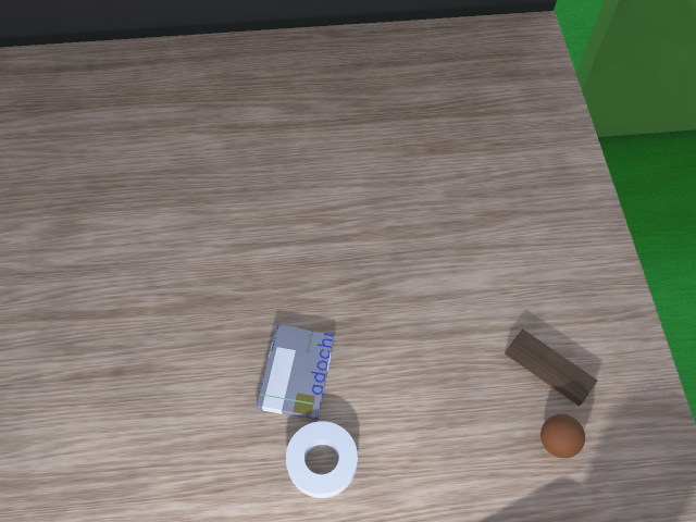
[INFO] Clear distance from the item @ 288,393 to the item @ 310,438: 0.6 cm
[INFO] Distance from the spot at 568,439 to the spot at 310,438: 23.4 cm
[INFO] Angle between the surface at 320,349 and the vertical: 90°
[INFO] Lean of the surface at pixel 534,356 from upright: 90°
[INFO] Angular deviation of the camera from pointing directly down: 29°
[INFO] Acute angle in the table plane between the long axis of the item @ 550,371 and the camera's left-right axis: 39°
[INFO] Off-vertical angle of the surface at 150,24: 0°
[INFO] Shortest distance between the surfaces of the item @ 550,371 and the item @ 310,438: 18.0 cm
